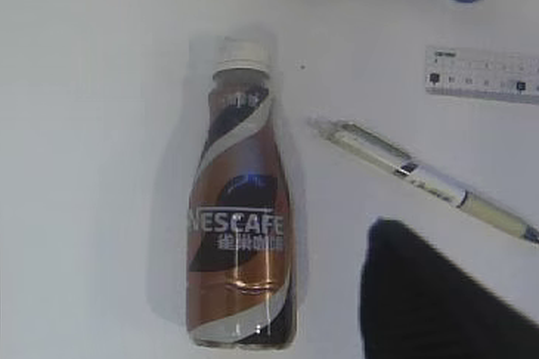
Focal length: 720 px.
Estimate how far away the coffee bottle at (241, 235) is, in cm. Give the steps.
Physical size ≈ 16.2 cm
Edge pixels: (241, 43), (241, 347)
Size in pixels = 347 − 43 = 304 px
Distance = focal length × physical size / size in pixels = 720 × 16.2 / 304 = 38.4 cm
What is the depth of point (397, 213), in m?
0.430
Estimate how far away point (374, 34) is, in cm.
44.9
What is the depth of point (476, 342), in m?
0.083
